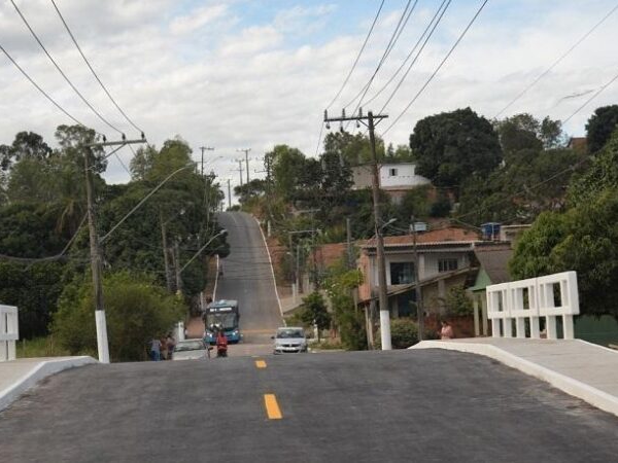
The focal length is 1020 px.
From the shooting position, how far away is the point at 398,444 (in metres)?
10.3

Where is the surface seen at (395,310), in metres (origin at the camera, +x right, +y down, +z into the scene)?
(5.50, 5.04, 65.35)

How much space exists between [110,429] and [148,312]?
30.9 m

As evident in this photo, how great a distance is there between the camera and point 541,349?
56.5 ft

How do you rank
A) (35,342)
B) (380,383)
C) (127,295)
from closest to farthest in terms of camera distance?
(380,383)
(127,295)
(35,342)

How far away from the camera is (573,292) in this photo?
18.7 meters

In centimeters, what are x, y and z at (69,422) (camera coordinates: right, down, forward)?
(-289, 231, 1226)

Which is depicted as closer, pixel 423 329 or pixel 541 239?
pixel 541 239

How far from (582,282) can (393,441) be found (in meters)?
24.3

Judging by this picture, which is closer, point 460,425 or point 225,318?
point 460,425

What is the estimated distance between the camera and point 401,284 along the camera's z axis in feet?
224

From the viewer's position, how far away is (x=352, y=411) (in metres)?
12.4

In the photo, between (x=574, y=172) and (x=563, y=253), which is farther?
(x=574, y=172)

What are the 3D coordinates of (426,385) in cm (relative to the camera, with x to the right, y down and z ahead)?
(167, 218, 1447)

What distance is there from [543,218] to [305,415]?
86.0ft

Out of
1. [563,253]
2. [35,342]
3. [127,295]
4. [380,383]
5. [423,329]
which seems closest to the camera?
[380,383]

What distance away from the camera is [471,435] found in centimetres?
1076

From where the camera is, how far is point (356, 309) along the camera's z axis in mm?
61617

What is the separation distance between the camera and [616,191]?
35.1m

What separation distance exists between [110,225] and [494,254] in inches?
1401

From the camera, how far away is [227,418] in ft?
39.7

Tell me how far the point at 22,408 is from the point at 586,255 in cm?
2398

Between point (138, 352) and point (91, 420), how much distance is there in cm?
3086
